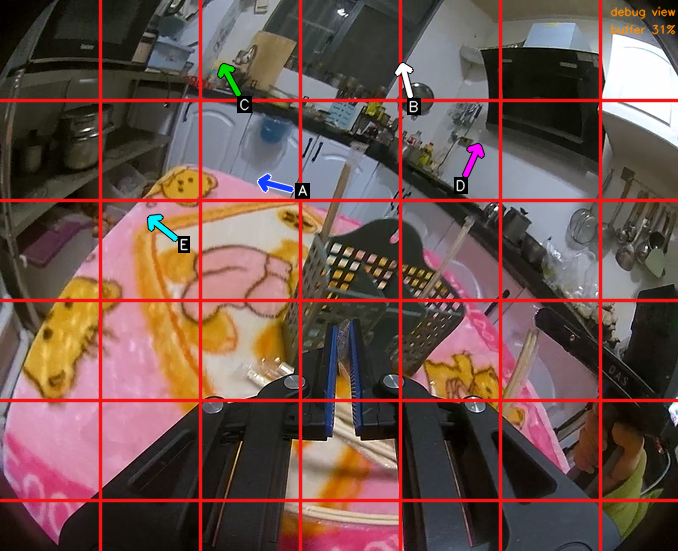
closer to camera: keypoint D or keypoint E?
keypoint E

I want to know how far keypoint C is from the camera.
~4.2 ft

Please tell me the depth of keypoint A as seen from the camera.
~4.8 ft

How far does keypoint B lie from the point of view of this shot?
~5.2 ft

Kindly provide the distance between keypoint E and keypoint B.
~7.2 ft

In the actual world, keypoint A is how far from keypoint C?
~3.2 ft

